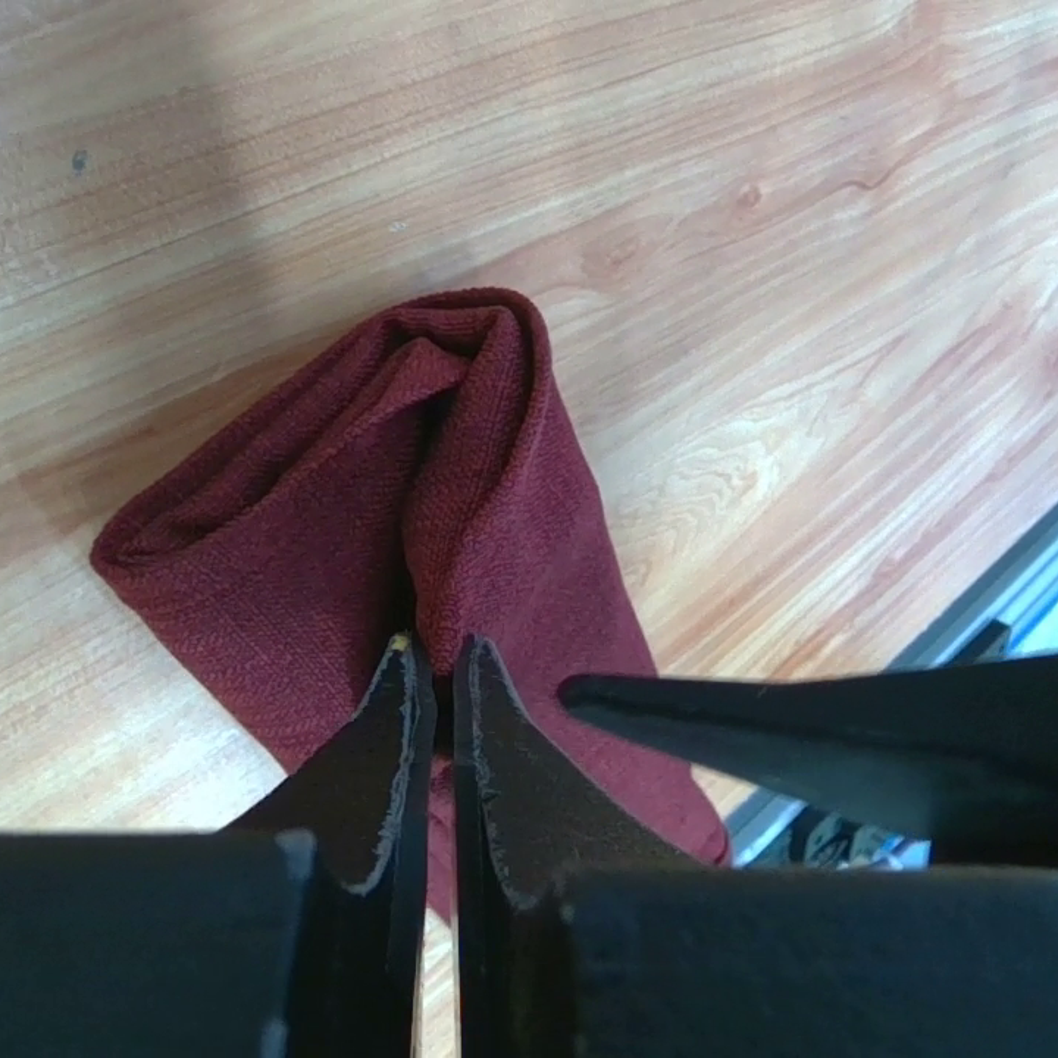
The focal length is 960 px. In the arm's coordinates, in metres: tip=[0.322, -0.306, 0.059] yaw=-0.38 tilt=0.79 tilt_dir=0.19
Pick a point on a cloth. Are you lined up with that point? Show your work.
Cloth: pixel (381, 509)
Where the gripper would land, going straight down: (355, 597)
Error right in the image: about 0.007 m
Error up in the image: about 0.014 m
Image right, in the arm's axes = (cos(yaw), sin(yaw)) = (cos(-0.38), sin(-0.38)) = (0.929, -0.371)
Image up, in the arm's axes = (-sin(yaw), cos(yaw)) = (0.371, 0.929)
Move = error right * image right + error up * image up = 0.007 * (0.929, -0.371) + 0.014 * (0.371, 0.929) = (0.012, 0.010) m
New position = tip + move = (0.322, -0.306) + (0.012, 0.010) = (0.334, -0.296) m
Length of the move = sqrt(0.012^2 + 0.010^2) = 0.016 m
Lined up (within 0.02 m)? 0.016 < 0.02, so yes
